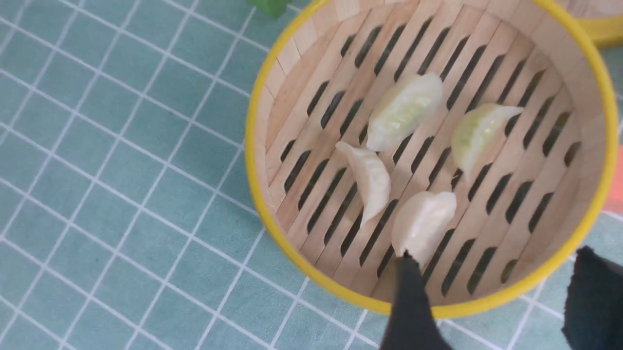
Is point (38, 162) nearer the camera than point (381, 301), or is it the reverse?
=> Point (381, 301).
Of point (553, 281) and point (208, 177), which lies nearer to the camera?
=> Point (553, 281).
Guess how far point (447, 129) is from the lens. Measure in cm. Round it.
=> 30 cm.
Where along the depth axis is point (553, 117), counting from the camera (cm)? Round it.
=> 29 cm.
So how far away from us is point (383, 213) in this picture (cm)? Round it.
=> 30 cm.
